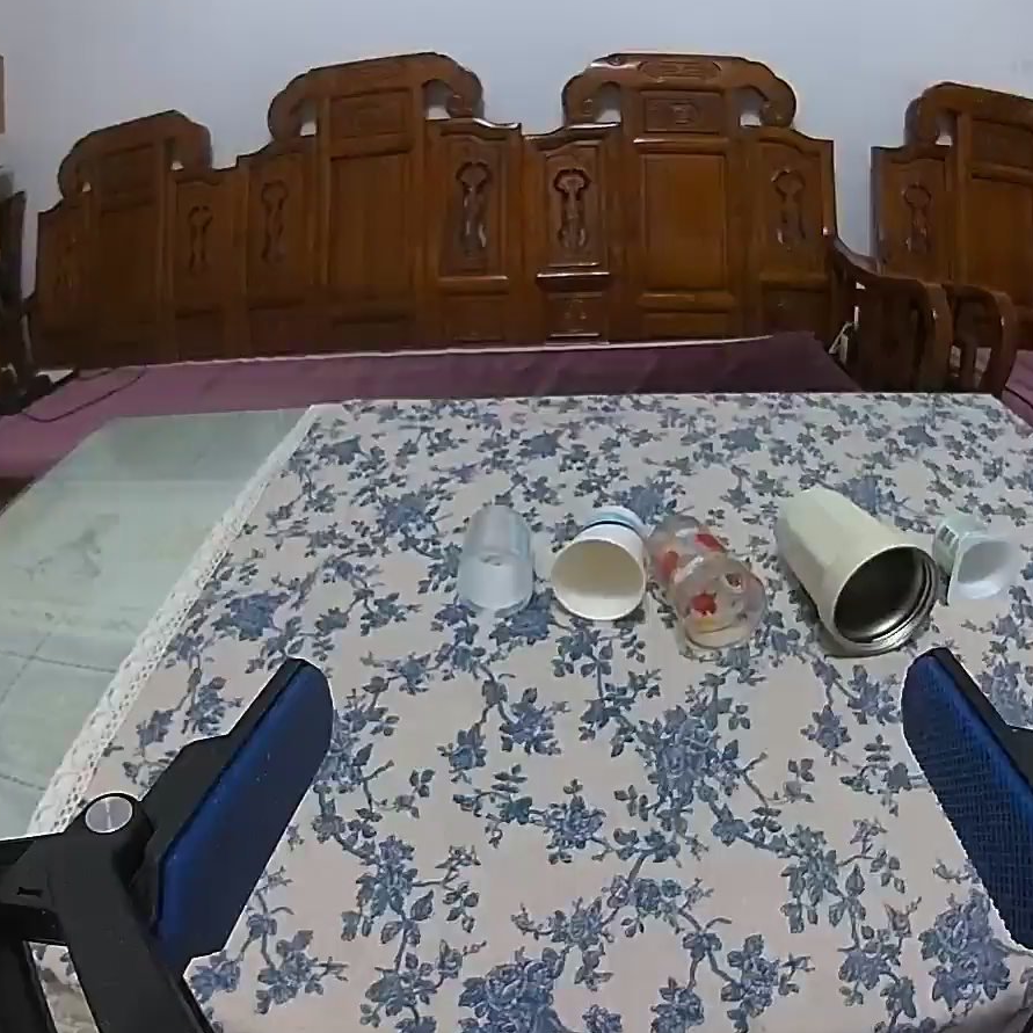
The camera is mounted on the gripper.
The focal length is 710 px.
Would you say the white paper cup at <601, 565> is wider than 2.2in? yes
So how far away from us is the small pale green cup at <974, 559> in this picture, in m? 0.533m
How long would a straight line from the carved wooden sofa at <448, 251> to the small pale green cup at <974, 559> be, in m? 1.307m
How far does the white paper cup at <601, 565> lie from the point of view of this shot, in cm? 52.7cm
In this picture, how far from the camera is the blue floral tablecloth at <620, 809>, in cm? 37.6cm
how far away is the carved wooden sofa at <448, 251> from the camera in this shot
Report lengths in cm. 151.0cm
